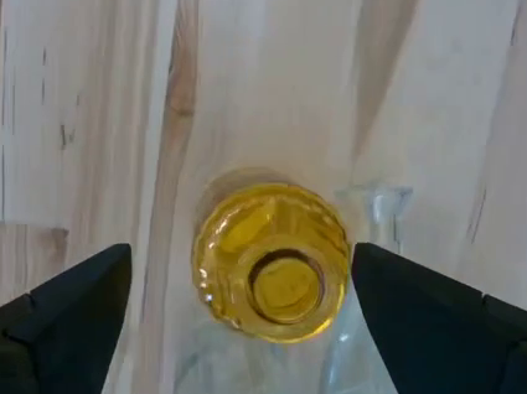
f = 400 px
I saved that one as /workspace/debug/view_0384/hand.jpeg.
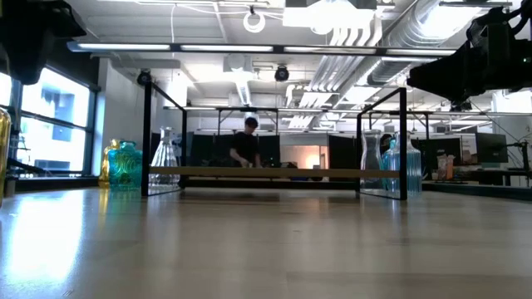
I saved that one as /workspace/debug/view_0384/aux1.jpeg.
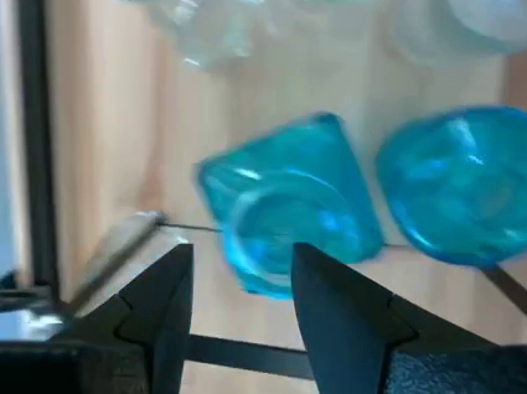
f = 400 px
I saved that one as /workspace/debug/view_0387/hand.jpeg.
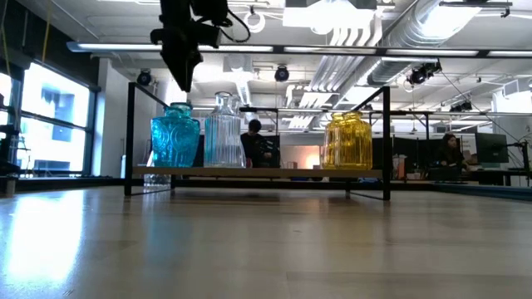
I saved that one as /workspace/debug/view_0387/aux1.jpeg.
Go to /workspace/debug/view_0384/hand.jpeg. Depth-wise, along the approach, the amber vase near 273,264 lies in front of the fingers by 22 mm.
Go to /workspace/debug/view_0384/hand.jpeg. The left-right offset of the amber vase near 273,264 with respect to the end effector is 11 mm right.
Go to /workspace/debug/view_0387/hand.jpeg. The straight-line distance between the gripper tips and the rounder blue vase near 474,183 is 105 mm.
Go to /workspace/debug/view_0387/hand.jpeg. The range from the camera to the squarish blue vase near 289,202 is 156 mm.
